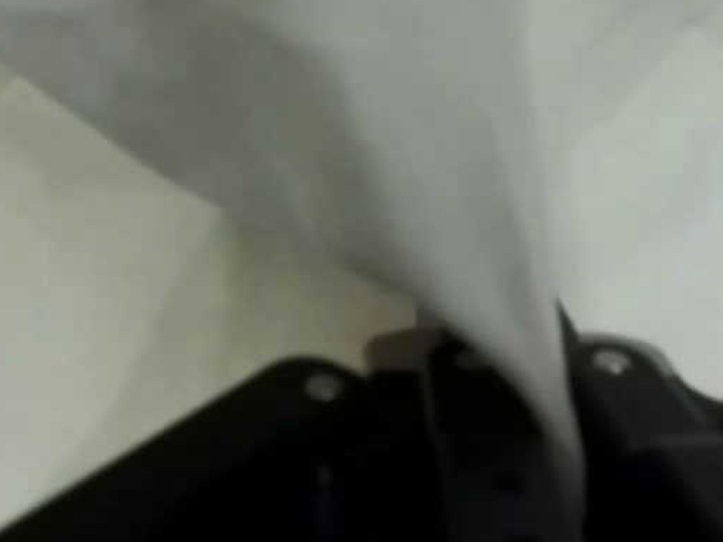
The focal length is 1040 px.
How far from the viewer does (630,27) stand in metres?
0.207

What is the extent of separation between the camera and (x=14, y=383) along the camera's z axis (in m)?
0.236

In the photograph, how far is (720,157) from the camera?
22.1 centimetres

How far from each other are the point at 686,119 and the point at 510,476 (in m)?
0.139

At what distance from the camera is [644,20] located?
0.678 feet

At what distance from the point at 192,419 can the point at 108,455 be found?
14.1 cm

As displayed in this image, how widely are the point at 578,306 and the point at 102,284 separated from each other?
10.4cm

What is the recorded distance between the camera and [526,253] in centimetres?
14.1

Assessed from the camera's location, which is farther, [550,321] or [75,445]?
[75,445]

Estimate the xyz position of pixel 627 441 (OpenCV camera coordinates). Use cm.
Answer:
(2.8, 1.8, 11.3)

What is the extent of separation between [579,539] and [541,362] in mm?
45

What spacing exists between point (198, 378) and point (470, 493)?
14.8cm

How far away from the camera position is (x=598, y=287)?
228 mm

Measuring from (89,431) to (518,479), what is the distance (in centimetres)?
16.4

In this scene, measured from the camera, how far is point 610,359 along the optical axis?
0.130 m

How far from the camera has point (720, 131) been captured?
21.9 centimetres

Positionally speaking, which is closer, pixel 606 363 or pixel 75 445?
pixel 606 363

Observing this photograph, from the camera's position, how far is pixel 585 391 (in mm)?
125

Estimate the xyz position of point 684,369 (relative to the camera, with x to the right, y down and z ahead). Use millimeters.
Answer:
(72, 22, 238)

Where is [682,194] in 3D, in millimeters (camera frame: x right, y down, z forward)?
(68, -17, 223)
